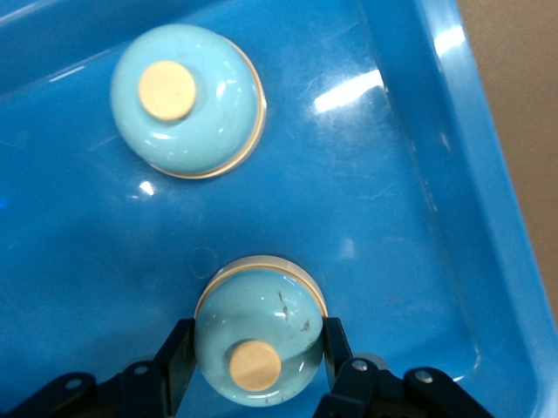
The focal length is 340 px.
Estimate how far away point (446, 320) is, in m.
0.171
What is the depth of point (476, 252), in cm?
14.8
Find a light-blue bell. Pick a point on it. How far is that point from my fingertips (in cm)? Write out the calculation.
Where the fingertips would meet: pixel (258, 333), depth ≈ 16.4 cm
Light-blue bell: pixel (259, 342), depth ≈ 12.8 cm
Forward = object depth - fingertip depth = 12.8 - 16.4 = -3.6 cm
Right of the fingertips ≈ 0.3 cm
Down from the fingertips ≈ -0.9 cm
Total distance = √(forward² + right² + down²) = √((-3.6)² + 0.3² + (-0.9)²) = 3.7 cm
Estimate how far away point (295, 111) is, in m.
0.158
